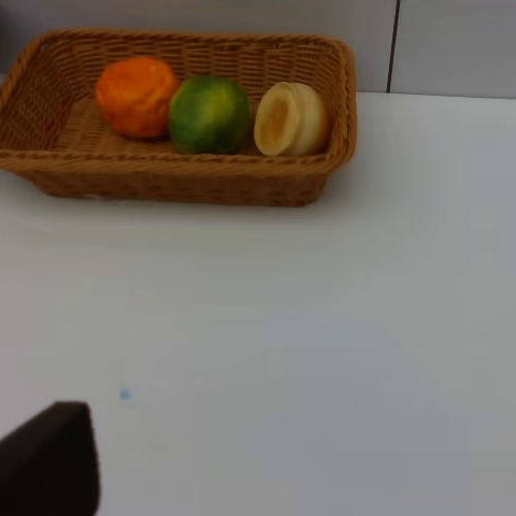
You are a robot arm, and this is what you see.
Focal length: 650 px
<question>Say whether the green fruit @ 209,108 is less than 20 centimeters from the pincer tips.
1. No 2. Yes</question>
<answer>1. No</answer>
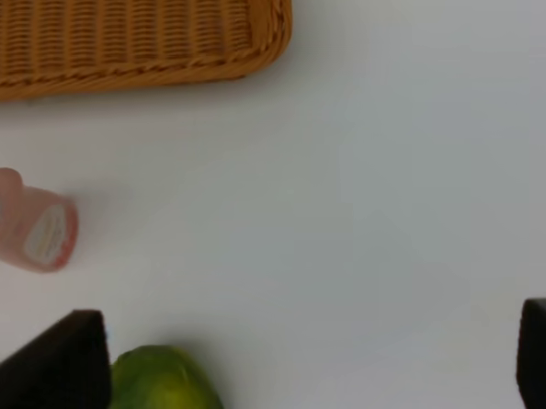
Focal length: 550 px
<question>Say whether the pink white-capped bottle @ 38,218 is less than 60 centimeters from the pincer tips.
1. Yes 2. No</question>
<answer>1. Yes</answer>
